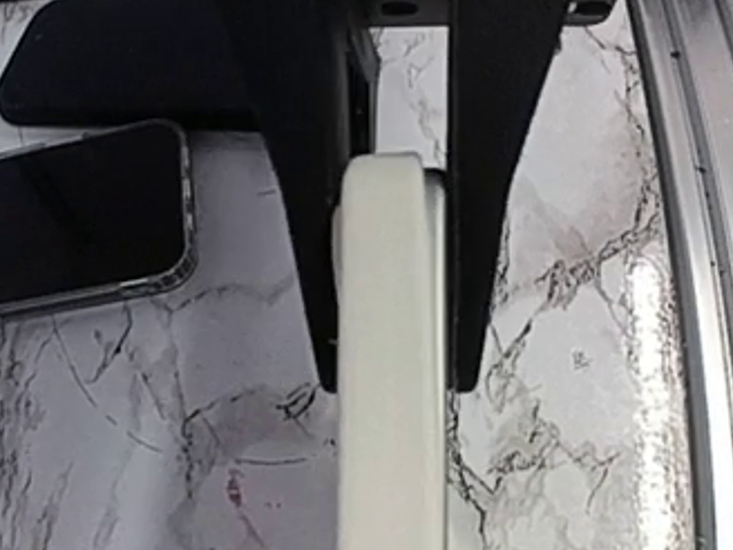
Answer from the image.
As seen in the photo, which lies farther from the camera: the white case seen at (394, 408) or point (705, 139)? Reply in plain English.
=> My answer is point (705, 139).
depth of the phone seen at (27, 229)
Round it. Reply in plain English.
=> Somewhere near 27 centimetres.
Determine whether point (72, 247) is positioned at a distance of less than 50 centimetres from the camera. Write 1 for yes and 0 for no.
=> 1
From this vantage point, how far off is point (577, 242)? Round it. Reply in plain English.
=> Looks like 26 centimetres.
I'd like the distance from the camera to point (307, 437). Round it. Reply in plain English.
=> It's 24 centimetres away.
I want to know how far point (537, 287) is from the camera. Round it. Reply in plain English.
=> Somewhere near 26 centimetres.
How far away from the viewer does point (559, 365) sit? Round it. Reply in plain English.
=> Looks like 24 centimetres.
